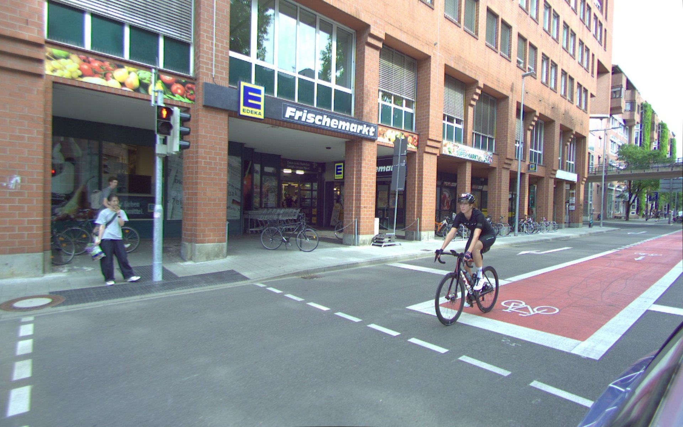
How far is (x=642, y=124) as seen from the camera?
5935cm

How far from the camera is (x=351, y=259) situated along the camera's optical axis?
9.45 meters

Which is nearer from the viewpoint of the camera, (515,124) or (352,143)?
(352,143)

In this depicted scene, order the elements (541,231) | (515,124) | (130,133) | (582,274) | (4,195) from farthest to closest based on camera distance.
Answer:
(541,231), (515,124), (130,133), (582,274), (4,195)

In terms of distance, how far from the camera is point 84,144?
10.6 metres

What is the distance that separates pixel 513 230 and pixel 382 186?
9249 mm

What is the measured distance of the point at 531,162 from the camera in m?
22.4

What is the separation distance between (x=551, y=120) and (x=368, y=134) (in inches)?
742

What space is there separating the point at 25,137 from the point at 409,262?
889cm

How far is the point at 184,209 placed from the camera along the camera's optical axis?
903 cm

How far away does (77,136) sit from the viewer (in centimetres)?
1045

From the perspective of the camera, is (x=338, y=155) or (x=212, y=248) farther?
(x=338, y=155)

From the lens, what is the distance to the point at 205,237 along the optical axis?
29.0 feet

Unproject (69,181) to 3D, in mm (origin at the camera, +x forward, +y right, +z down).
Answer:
(10381, -7847, -789)

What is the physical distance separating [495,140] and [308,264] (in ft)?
51.7

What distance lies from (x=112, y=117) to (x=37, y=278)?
17.5 feet

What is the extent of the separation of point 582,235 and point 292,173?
17.7m

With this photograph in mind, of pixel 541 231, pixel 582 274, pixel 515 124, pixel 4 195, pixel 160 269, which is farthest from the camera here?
pixel 541 231

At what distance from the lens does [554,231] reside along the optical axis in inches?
867

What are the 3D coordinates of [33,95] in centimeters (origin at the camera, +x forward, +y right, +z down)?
(661, -567, -204)

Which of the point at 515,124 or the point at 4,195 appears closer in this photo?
the point at 4,195

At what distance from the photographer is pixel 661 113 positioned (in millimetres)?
70515

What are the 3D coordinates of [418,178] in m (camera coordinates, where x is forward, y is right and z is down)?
(14.89, 3.45, -1.27)
